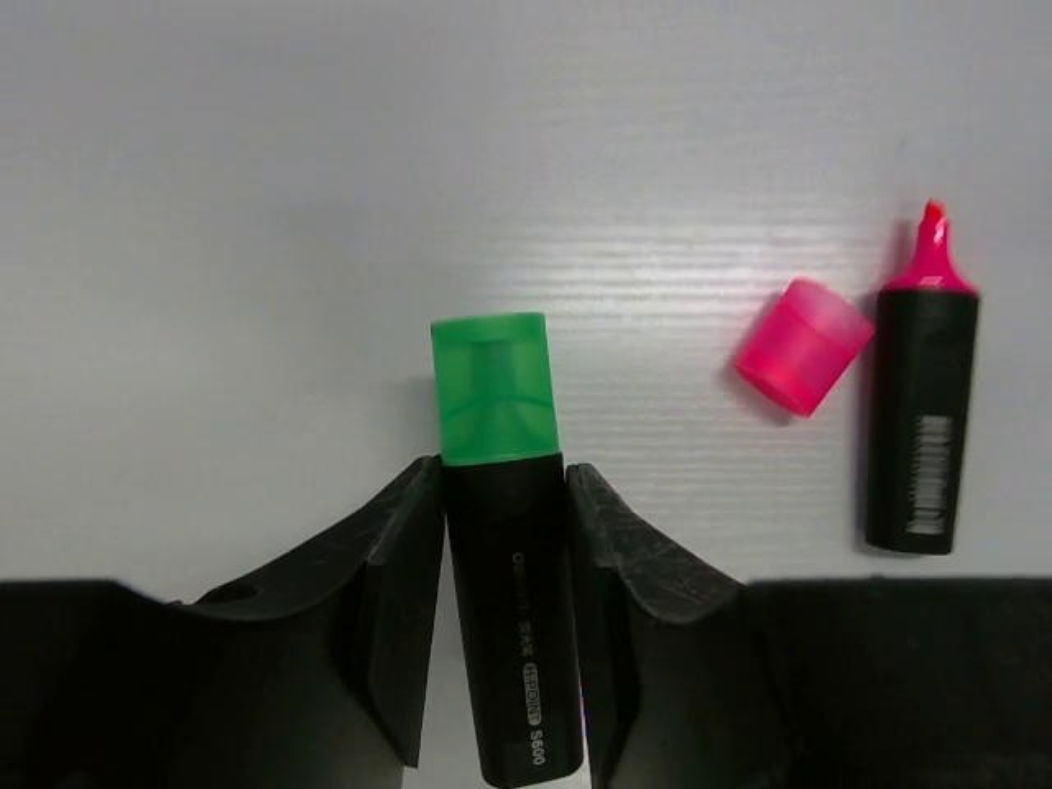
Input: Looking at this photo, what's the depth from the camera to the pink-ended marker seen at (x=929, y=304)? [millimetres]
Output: 171mm
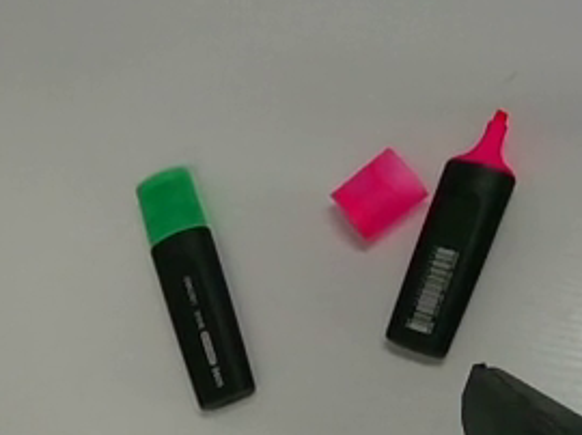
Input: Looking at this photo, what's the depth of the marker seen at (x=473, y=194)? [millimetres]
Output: 314mm
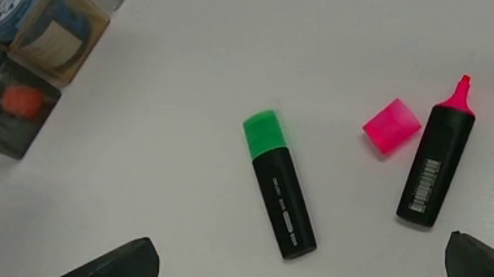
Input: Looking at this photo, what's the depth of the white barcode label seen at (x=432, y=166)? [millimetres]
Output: 305mm
